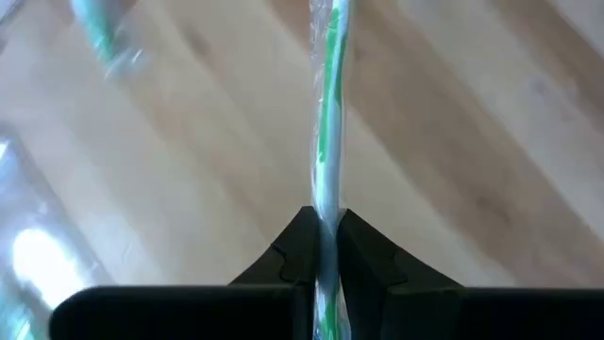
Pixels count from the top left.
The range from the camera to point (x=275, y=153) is 15.0cm.
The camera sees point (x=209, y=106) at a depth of 15.7cm.
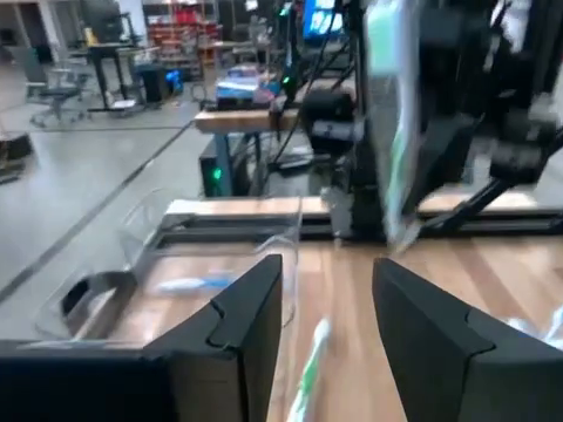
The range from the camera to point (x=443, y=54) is 26.1cm.
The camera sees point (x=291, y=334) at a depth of 47.5cm.
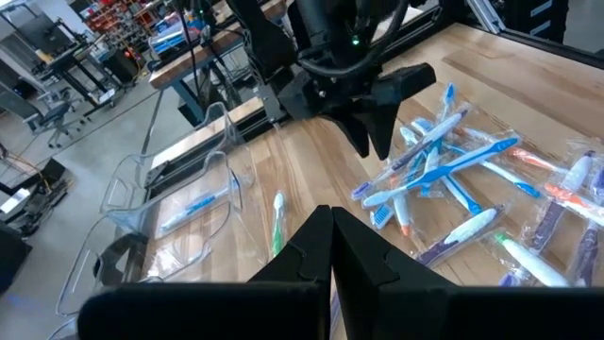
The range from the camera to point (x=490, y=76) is 46.0cm.
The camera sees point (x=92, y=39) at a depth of 488.8cm.
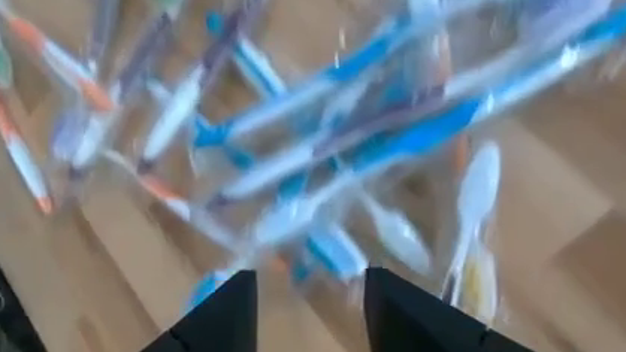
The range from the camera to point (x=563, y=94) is 20.3cm.
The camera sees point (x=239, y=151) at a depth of 23.8cm.
